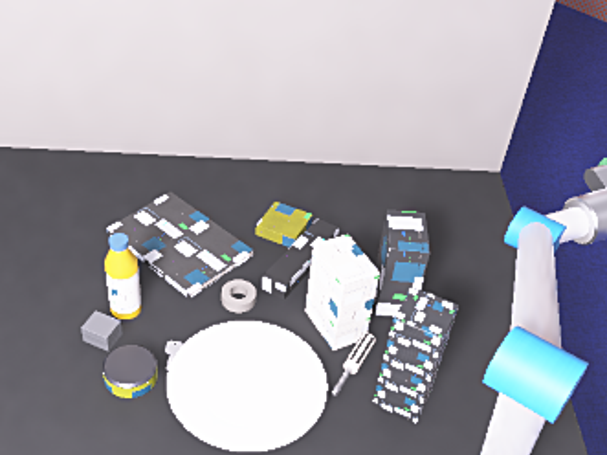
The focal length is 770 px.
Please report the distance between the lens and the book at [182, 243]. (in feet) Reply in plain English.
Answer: Looks like 4.7 ft.
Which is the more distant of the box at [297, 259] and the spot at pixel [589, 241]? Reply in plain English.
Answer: That would be the box at [297, 259].
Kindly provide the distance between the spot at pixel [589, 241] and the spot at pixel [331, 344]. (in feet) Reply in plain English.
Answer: About 1.4 ft, straight-line.
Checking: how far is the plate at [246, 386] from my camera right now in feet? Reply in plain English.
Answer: Looks like 4.0 ft.
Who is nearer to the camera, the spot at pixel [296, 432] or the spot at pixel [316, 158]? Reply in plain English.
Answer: Should be the spot at pixel [296, 432].
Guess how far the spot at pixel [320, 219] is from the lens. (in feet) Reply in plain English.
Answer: 4.8 ft, roughly.
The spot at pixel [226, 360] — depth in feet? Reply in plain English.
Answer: I'd estimate 4.1 ft.
